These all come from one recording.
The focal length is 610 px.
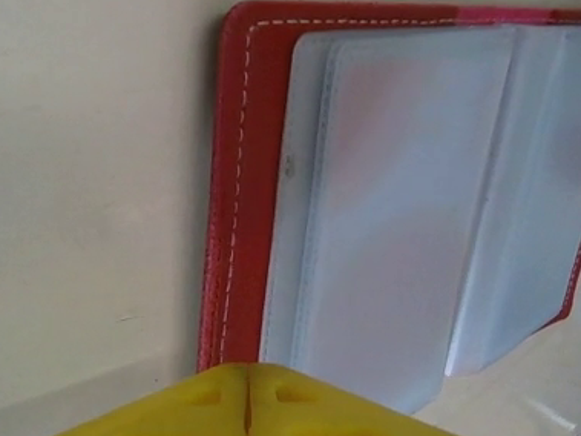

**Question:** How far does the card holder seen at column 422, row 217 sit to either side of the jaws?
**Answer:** Right by 3.7 cm

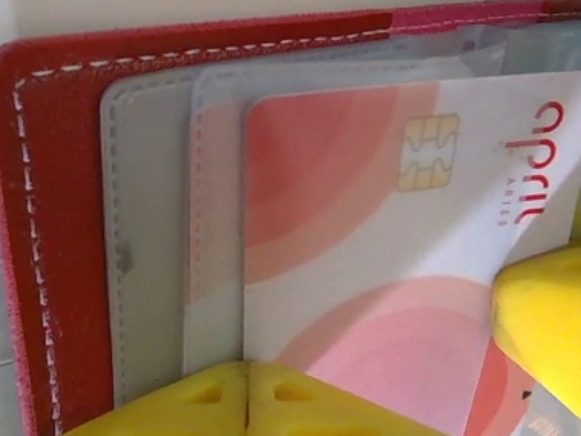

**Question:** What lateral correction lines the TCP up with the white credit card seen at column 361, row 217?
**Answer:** Right by 1.6 cm

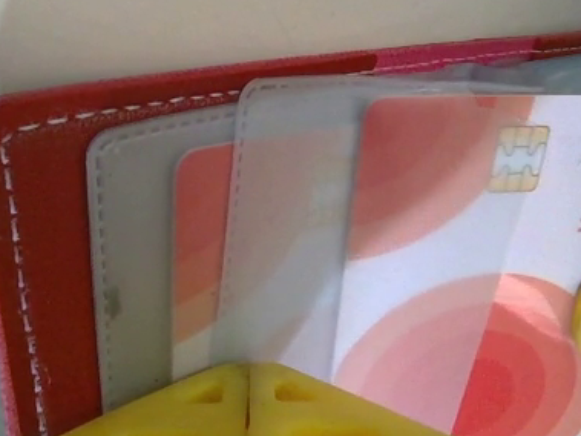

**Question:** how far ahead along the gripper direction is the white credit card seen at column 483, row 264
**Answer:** 1.8 cm

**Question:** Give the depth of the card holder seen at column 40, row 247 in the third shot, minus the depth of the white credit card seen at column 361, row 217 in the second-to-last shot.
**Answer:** -2.1 cm

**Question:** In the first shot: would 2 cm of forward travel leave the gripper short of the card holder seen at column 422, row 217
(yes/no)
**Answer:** Yes

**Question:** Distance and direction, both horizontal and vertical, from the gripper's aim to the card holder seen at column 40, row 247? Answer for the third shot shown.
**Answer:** Left by 2.4 cm, up by 3.5 cm

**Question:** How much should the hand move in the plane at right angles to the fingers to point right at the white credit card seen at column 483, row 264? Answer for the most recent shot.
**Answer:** Right by 4.1 cm, up by 1.2 cm

